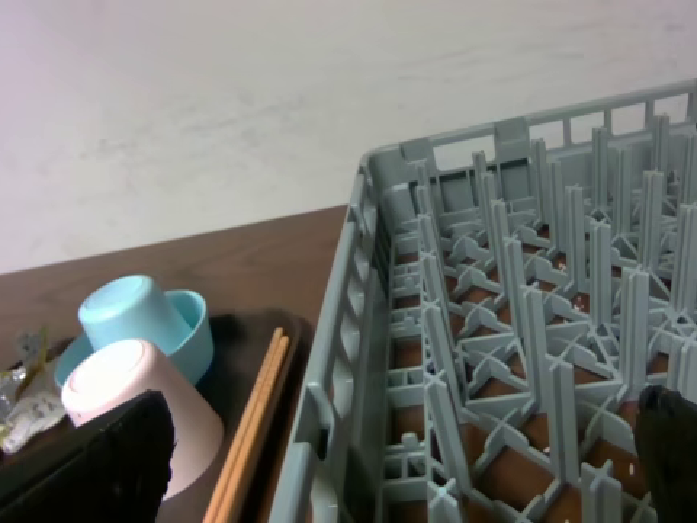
- end effector lateral offset to the large grey plastic dishwasher rack near (482, 256) (centimetres; positive means right): 7.8
- fingertips to the large grey plastic dishwasher rack near (482, 256) along approach axis (centimetres): 31.9
